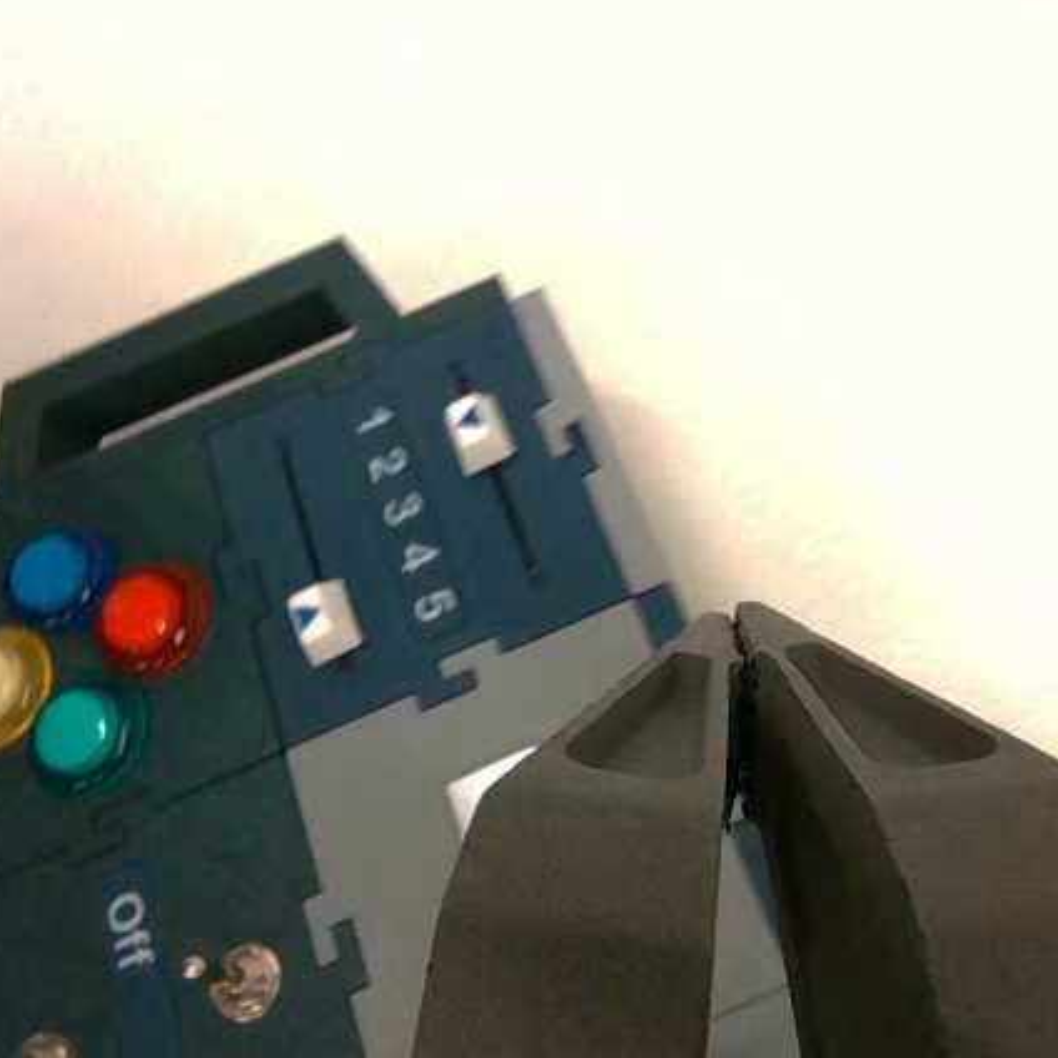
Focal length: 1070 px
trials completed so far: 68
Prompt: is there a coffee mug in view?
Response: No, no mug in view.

Prompt: Range to the red button at <150, 615>?
Response: ~28.4 centimeters.

Prompt: Measure the width of the red button at <150, 615> from the image.
Response: ~2.7 centimeters.

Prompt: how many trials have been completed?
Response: 68 trials have been completed.

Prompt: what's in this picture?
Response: A dark gripper with its jaws closed is over a blue, green and grey panel board with sliders, coloured buttons and printed labels, on a pale surface.

